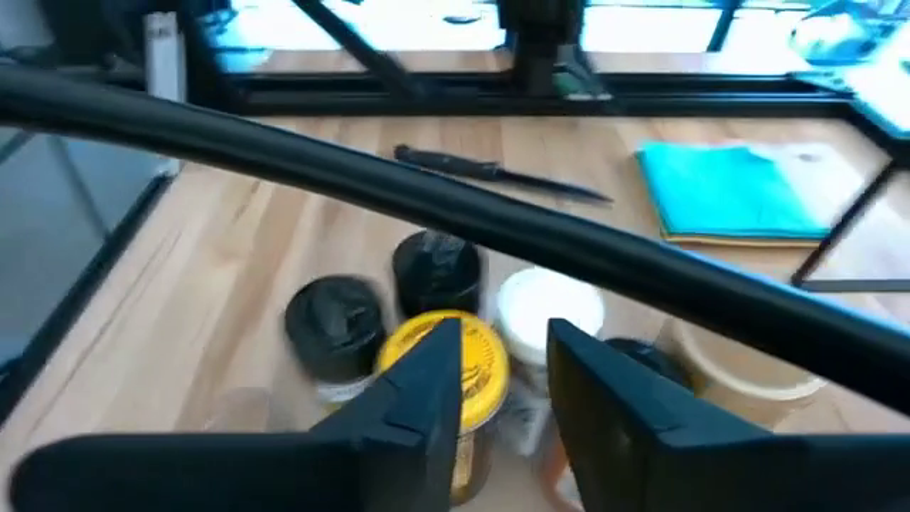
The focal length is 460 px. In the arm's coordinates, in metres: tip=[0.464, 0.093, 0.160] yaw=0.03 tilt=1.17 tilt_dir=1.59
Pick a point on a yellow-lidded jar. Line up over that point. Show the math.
Yellow-lidded jar: pixel (484, 373)
Spot straight below the gripper: below the picture
Error right in the picture ≈ -0.002 m
Error up in the picture ≈ 0.028 m
Picture right, in the arm's axes = (cos(yaw), sin(yaw)) = (cos(0.03), sin(0.03)) = (1.000, 0.030)
Picture up, in the arm's axes = (-sin(yaw), cos(yaw)) = (-0.030, 1.000)
Move = error right × picture right + error up × picture up = -0.002 × (1.000, 0.030) + 0.028 × (-0.030, 1.000) = (-0.003, 0.028) m
Goal = tip + move = (0.464, 0.093) + (-0.003, 0.028) = (0.461, 0.121) m
Distance to move = √((-0.003)² + 0.028²) = 0.028 m
Lined up to begin with (within 0.02 m)? 0.028 ≥ 0.02, so no
